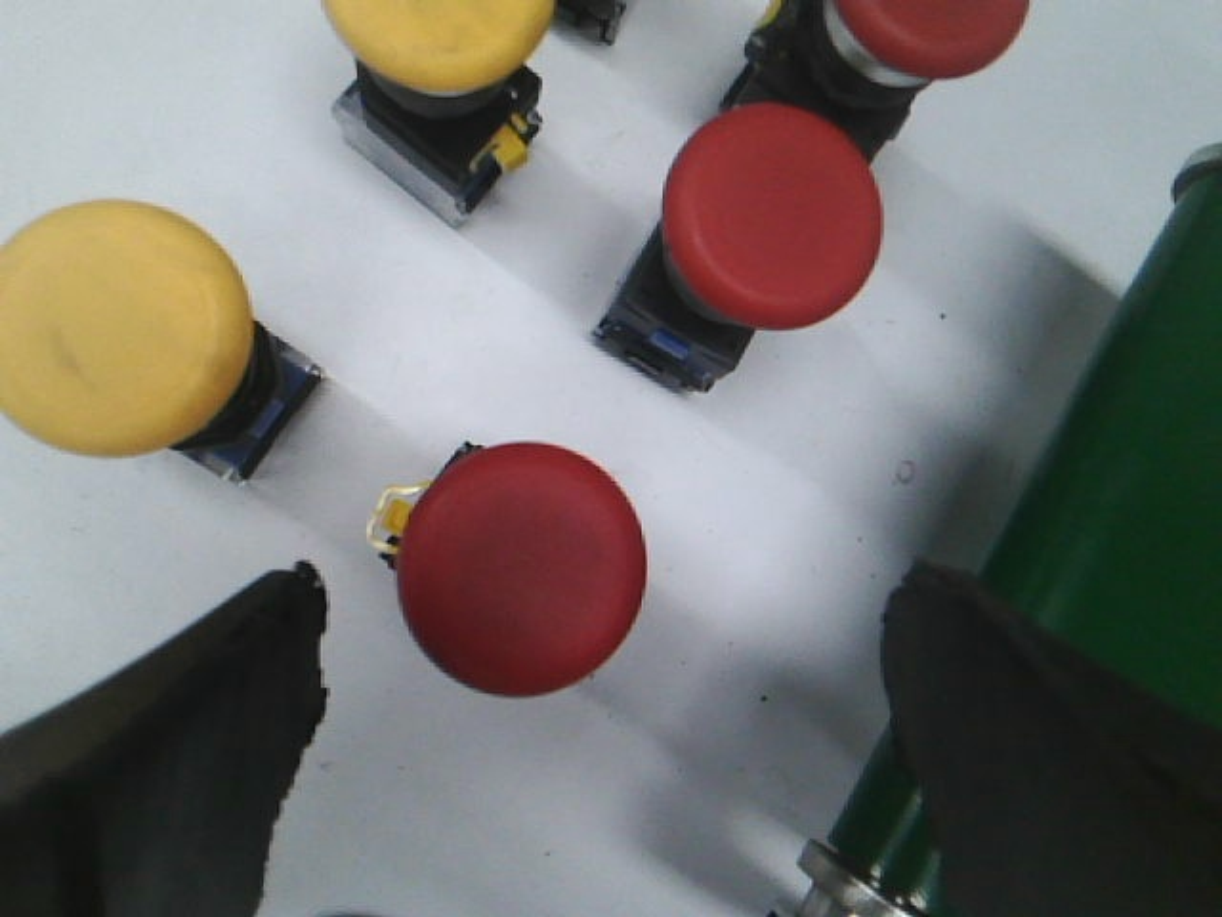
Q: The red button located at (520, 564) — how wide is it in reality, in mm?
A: 37 mm.
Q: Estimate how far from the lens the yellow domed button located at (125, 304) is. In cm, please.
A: 13.7 cm.
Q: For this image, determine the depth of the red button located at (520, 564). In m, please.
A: 0.141 m.
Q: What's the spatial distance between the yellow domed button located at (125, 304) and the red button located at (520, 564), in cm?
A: 6.9 cm.
